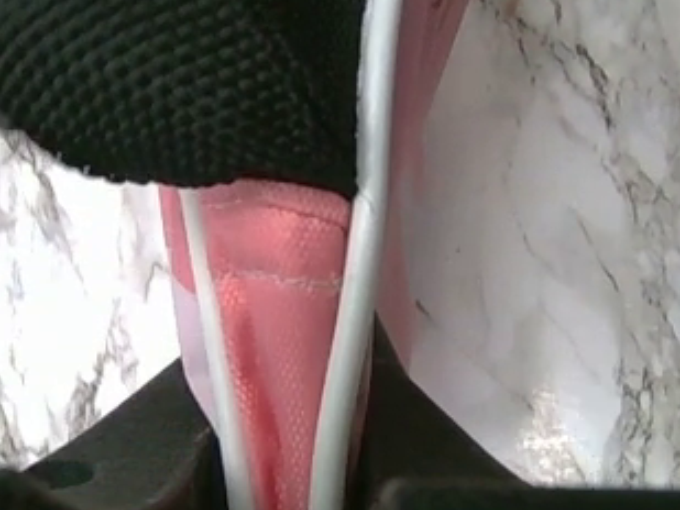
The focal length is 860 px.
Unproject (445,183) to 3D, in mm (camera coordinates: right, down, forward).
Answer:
(38, -26, 311)

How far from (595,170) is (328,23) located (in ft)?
0.768

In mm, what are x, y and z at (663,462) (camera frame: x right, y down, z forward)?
(111, 71, 296)

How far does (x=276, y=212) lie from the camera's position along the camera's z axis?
0.253 feet

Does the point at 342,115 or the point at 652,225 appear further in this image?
the point at 652,225

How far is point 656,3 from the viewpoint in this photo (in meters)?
0.283

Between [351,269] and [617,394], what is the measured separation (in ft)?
0.805

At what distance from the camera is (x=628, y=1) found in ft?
0.938

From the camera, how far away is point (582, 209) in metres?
0.297

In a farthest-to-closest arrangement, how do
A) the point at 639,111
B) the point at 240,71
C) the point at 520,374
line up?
1. the point at 520,374
2. the point at 639,111
3. the point at 240,71

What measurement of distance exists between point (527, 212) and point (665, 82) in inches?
2.49

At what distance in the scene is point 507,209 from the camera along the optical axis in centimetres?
30.5

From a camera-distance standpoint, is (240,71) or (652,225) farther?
(652,225)

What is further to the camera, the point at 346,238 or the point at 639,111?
the point at 639,111

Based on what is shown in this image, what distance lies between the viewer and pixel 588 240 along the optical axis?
0.297m

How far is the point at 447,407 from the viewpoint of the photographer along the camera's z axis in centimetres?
31.8

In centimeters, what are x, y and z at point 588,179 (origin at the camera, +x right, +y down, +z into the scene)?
(8.6, -2.6, 29.5)

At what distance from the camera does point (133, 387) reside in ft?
1.182

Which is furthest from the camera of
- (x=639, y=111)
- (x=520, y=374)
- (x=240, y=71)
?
(x=520, y=374)

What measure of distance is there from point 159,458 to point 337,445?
0.020 meters

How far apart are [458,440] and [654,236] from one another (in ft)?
0.730

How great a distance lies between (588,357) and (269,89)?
0.252 metres

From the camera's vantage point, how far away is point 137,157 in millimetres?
70
